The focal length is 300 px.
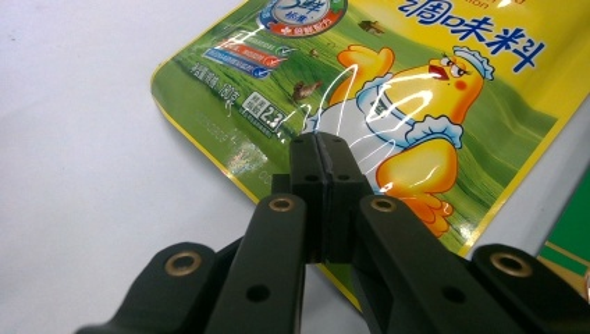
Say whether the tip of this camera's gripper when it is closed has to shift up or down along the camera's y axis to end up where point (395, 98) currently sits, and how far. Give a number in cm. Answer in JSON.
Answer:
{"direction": "up", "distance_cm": 2.7}

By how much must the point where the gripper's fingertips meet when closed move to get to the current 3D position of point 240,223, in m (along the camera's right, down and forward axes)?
(-0.031, 0.019, 0.002)

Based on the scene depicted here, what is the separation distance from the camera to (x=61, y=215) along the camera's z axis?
4.75 inches

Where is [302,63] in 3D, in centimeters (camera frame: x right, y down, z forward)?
(0.3, -4.3, 12.5)

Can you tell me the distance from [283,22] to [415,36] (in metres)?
0.06

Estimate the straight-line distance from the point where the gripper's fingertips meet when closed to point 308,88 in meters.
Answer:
0.03

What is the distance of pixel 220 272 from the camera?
0.206 feet

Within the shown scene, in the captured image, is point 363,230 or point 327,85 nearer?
point 363,230

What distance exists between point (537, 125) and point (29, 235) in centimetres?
19.9

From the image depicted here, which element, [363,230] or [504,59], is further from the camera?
[504,59]

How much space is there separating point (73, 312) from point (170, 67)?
10.6 cm

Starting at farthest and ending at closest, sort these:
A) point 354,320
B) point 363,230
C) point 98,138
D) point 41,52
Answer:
point 41,52, point 98,138, point 354,320, point 363,230

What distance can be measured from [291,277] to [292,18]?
123 millimetres

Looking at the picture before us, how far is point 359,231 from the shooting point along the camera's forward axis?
7.2 cm

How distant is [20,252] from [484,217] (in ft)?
0.56

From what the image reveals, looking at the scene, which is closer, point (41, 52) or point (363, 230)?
point (363, 230)

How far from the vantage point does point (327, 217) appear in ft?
0.26

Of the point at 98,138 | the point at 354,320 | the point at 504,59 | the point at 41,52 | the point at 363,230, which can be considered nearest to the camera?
the point at 363,230

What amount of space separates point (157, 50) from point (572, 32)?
19.6 cm

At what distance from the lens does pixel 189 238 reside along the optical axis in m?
0.11

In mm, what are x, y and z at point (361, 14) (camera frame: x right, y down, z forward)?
(30, -68, 134)

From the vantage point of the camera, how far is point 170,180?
12.5 cm

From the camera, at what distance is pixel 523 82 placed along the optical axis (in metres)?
0.12

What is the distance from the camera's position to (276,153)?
107 millimetres

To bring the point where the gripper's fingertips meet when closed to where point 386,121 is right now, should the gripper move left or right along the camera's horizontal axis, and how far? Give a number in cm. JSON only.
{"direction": "right", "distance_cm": 2.3}

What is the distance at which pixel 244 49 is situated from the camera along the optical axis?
134mm

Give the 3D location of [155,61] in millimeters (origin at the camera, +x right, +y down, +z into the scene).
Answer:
(-75, -56, 161)
